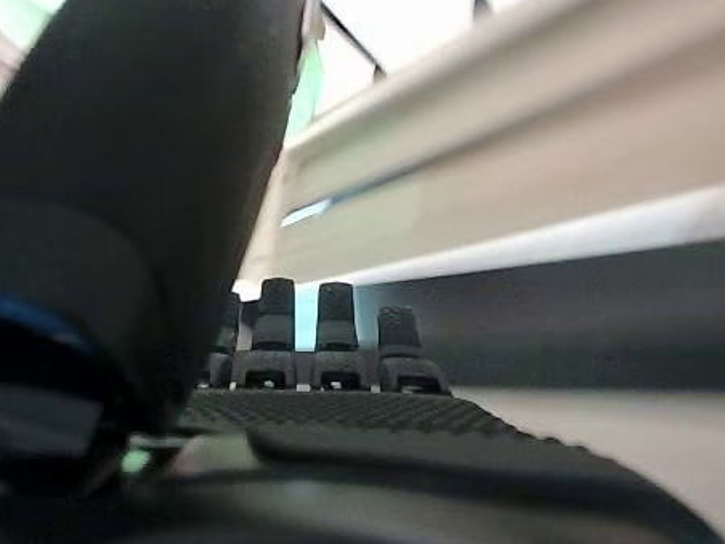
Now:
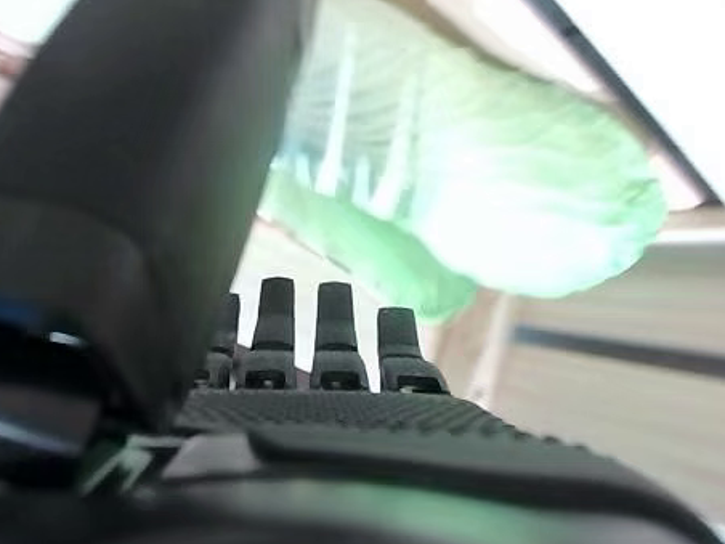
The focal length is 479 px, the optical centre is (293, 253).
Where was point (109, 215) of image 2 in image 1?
on the gripper
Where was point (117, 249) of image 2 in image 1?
on the gripper
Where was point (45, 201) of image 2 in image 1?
on the gripper
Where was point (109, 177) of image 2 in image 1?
on the gripper
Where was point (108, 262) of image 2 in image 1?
on the gripper
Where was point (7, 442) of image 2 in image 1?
on the gripper
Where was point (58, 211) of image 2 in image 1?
on the gripper
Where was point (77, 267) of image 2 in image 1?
on the gripper
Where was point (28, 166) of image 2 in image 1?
on the gripper
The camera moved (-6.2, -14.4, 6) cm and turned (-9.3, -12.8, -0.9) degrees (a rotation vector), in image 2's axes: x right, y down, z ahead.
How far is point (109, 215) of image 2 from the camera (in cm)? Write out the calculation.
Same point in image 1: it moves with the camera, so can't triangulate
Estimated depth: about 5.3 cm
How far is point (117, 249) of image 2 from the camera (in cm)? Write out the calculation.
Same point in image 1: it moves with the camera, so can't triangulate
Estimated depth: about 5.2 cm
